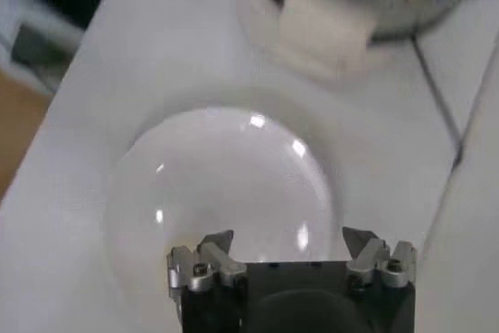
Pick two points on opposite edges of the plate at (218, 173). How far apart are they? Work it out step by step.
Physical size ≈ 30.7 cm
Edges: (108, 256), (312, 157)
Size in the image = sqrt((312 - 108)^2 + (256 - 157)^2) = 227 px
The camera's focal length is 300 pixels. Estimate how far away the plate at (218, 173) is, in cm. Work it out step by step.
Distance = focal length * physical size / size in the image = 300 * 30.7 / 227 = 40.6 cm
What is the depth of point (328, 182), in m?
0.461
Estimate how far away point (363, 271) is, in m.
0.151
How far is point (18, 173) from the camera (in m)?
0.391
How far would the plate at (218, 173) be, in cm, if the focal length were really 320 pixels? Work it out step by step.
Distance = focal length * physical size / size in the image = 320 * 30.7 / 227 = 43.3 cm
